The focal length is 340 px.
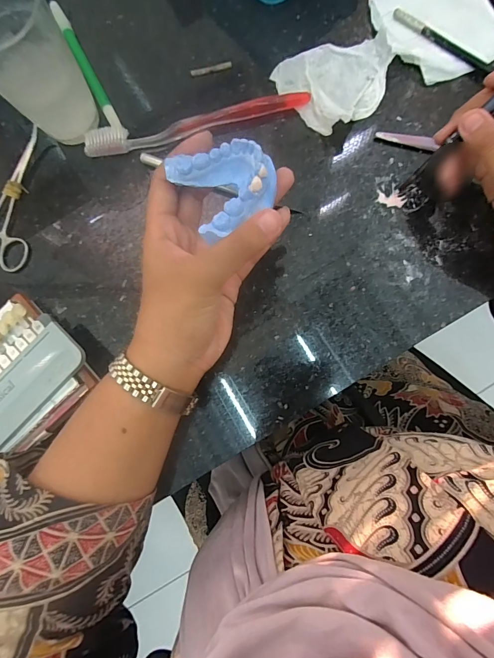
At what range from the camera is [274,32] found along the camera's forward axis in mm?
296

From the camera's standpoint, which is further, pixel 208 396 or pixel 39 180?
pixel 39 180

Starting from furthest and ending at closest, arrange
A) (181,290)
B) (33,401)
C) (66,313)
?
(66,313)
(33,401)
(181,290)

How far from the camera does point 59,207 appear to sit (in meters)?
0.290

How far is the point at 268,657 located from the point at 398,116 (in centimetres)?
36.3

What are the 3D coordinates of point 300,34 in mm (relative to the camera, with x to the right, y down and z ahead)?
(46, -253, 295)

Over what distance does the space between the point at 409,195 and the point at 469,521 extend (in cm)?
22.3

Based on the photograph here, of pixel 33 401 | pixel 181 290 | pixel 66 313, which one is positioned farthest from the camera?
pixel 66 313

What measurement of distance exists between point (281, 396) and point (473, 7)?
35.2cm

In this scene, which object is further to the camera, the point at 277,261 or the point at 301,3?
the point at 301,3

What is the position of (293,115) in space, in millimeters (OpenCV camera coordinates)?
(38, -177, 285)

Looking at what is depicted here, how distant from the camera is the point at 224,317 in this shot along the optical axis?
0.231 m

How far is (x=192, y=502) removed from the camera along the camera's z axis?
1.511 ft

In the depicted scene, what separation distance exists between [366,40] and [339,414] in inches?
13.42

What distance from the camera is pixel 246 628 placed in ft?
0.510

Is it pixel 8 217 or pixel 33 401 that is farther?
pixel 8 217

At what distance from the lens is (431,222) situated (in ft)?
0.863

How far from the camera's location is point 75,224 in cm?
28.5

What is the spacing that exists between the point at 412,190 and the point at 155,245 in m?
0.201

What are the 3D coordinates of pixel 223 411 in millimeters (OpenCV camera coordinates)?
(-18, 62, 256)

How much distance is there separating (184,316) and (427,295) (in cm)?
18.3

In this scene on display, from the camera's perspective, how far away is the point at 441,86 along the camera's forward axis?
278 millimetres

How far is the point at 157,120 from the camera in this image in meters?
0.295
